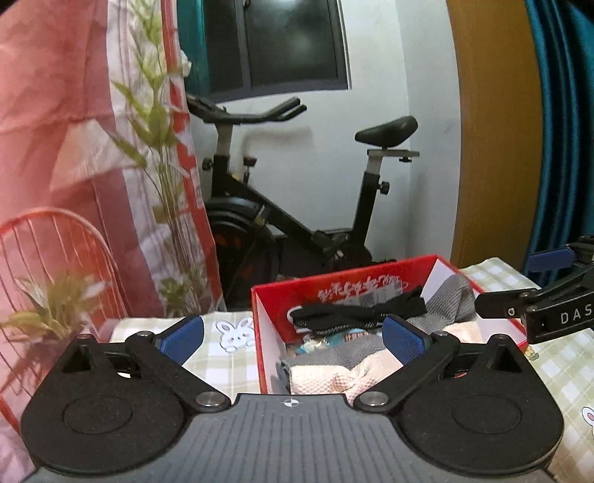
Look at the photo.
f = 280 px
how far behind the spot at (448, 152), depth-wise, is the spot at (258, 40), in inches? Format: JSON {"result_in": 12.2}
how far behind the spot at (160, 234), depth-wise, is the spot at (250, 81), in inches? Format: JSON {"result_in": 20.1}
how far behind the spot at (173, 55), depth-wise, is the spot at (209, 143), in inches? Format: JSON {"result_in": 15.8}
depth from camera for the spot at (468, 211)
I need it in inches. Format: JSON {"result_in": 27.4}
how far is it the spot at (250, 81) to the spot at (173, 55)
I need it in inches. Format: JSON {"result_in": 24.5}
how far is the spot at (448, 152) from the spot at (258, 40) in real life
I need it in inches. Format: JSON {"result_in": 43.1}
